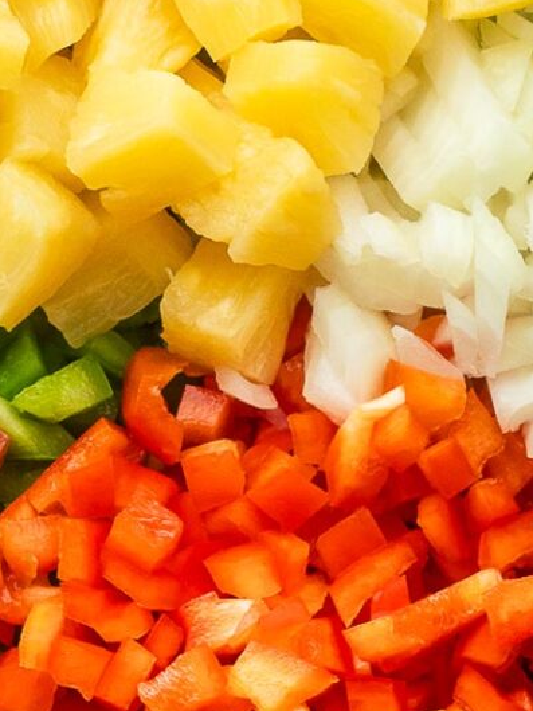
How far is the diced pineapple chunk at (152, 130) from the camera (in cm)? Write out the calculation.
Edge pixels: (67, 138), (239, 138)
Real size ≈ 3.5 cm
Size in pixels = 239 − 67 = 172 px
Focal length ≈ 2080 px
Depth = focal length × real size / size in pixels = 2080 × 3.5 / 172 = 42.3 cm
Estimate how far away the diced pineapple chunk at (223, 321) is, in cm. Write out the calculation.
Edge pixels: (165, 289), (288, 333)
Real size ≈ 2.8 cm
Size in pixels = √((288 − 165)² + (333 − 289)²) = 131 px
Depth = focal length × real size / size in pixels = 2080 × 2.8 / 131 = 44.5 cm
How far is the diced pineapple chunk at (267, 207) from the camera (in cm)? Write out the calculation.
Edge pixels: (227, 174), (326, 249)
Real size ≈ 2.6 cm
Size in pixels = √((326 − 227)² + (249 − 174)²) = 124 px
Depth = focal length × real size / size in pixels = 2080 × 2.6 / 124 = 43.6 cm
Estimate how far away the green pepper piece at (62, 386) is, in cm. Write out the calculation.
Edge pixels: (21, 413), (103, 369)
Real size ≈ 2.0 cm
Size in pixels = √((103 − 21)² + (413 − 369)²) = 93 px
Depth = focal length × real size / size in pixels = 2080 × 2.0 / 93 = 44.7 cm
